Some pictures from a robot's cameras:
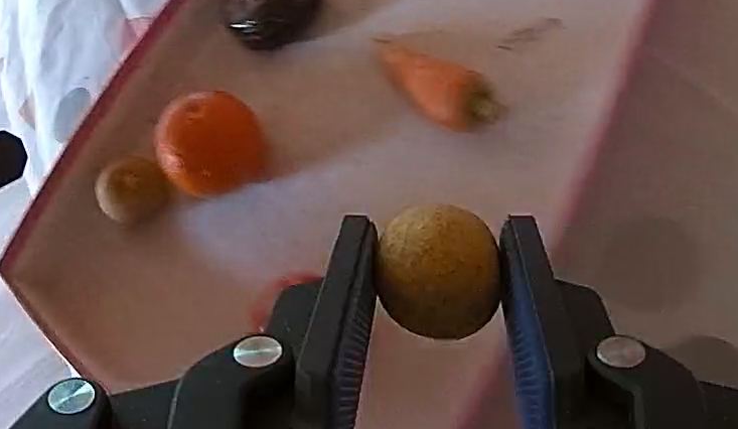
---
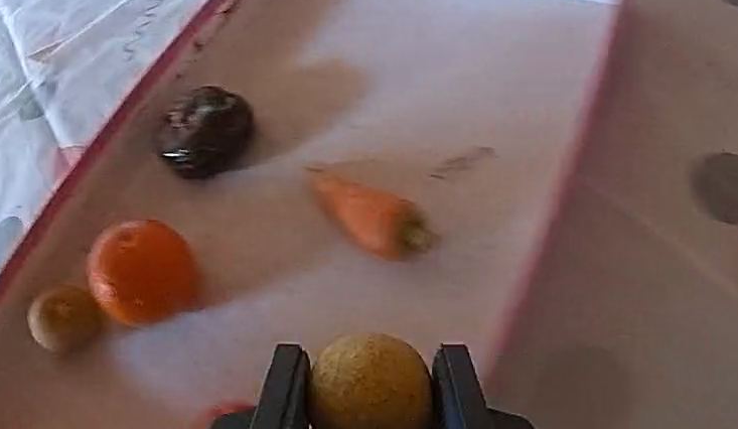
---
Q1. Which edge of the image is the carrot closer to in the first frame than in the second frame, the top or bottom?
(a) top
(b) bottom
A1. a

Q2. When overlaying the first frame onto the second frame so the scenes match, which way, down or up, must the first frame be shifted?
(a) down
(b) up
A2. a

